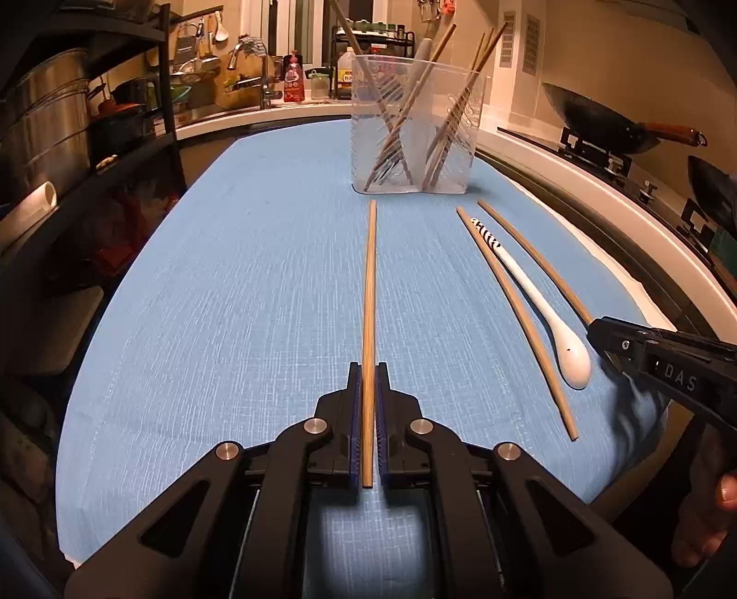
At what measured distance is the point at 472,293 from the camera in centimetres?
18.0

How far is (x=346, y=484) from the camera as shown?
0.211ft

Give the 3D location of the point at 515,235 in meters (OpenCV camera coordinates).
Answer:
(0.140, -0.062, 0.243)

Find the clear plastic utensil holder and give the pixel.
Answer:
(415,129)

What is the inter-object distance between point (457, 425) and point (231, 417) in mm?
102

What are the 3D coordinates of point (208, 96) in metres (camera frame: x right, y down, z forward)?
(-0.795, -1.006, 0.960)

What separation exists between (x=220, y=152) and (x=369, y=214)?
0.832 metres

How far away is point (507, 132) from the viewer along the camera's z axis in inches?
21.44

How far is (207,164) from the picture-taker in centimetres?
78.2

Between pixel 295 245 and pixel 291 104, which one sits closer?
pixel 295 245

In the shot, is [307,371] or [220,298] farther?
[220,298]

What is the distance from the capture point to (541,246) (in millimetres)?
235

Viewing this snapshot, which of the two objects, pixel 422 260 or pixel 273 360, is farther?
pixel 422 260

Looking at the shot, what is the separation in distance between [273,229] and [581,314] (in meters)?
0.260

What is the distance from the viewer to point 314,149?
0.449m

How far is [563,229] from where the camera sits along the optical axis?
0.899ft

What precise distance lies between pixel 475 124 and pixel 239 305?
11.90 inches

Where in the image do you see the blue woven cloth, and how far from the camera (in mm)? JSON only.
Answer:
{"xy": [231, 300], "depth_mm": 167}

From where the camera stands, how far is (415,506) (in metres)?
0.088
